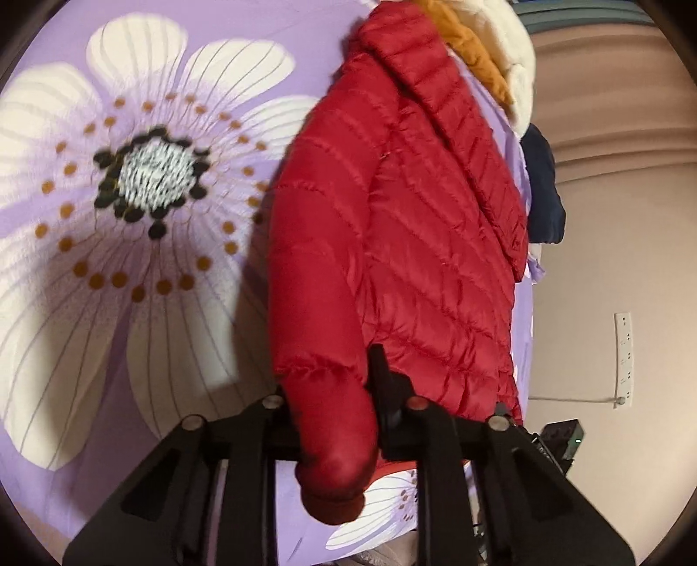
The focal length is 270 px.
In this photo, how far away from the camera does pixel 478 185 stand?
0.240m

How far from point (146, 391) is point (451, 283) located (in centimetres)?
17.5

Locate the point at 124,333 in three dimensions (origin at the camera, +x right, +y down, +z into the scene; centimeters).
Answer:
(-7.3, 1.5, 6.4)

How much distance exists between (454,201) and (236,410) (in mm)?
205

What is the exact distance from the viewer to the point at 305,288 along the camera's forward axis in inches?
3.45

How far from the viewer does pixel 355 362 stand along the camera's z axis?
8.6 centimetres

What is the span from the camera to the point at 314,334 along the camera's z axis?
8.3 cm

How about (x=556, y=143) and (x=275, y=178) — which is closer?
(x=275, y=178)

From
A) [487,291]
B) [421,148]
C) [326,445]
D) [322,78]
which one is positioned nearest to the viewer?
[326,445]

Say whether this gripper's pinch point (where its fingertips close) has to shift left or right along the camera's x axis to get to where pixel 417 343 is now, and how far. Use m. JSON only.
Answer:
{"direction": "right", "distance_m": 0.037}

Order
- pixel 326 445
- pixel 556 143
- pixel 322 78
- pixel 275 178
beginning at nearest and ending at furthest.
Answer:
pixel 326 445 < pixel 275 178 < pixel 322 78 < pixel 556 143

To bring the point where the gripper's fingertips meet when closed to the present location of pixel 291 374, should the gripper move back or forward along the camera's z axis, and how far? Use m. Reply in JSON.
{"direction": "back", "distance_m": 0.051}

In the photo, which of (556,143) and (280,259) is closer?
(280,259)

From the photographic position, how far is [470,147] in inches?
9.07

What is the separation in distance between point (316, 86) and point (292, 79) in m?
0.019

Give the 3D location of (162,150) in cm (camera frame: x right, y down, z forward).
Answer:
(-7.1, -5.2, 7.5)

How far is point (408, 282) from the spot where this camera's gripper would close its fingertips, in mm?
50

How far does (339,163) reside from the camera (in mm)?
116

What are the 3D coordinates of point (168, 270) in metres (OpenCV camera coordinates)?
(-0.062, -0.005, 0.078)

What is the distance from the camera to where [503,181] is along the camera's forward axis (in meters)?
0.292

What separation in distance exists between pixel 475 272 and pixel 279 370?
17.3 centimetres

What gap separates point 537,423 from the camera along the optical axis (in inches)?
29.76

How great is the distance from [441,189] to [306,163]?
12.1 cm

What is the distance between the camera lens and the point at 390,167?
154 millimetres

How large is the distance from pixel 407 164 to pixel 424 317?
0.101 metres

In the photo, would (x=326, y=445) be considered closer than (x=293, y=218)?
Yes

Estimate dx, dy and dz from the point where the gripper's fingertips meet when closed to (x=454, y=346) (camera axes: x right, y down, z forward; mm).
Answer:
(67, 3, 27)
